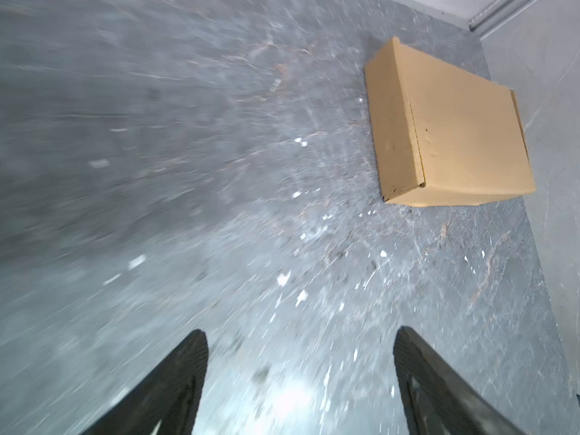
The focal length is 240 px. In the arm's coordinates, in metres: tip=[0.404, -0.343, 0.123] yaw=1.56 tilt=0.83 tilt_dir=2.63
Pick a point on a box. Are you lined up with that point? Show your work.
Box: pixel (448, 135)
Spot straight below the gripper: (231, 307)
Gap right in the picture ~ 0.229 m
Gap up in the picture ~ 0.170 m
Picture right, in the arm's axes = (cos(yaw), sin(yaw)) = (cos(1.56), sin(1.56)) = (0.011, 1.000)
Picture up, in the arm's axes = (-sin(yaw), cos(yaw)) = (-1.000, 0.011)
Move = gap right * picture right + gap up * picture up = 0.229 * (0.011, 1.000) + 0.170 * (-1.000, 0.011) = (-0.167, 0.231) m
Goal = tip + move = (0.404, -0.343) + (-0.167, 0.231) = (0.237, -0.112) m
Distance to move = sqrt((-0.167)**2 + 0.231**2) = 0.285 m
Lined up (within 0.02 m)? 0.285 >= 0.02, so no
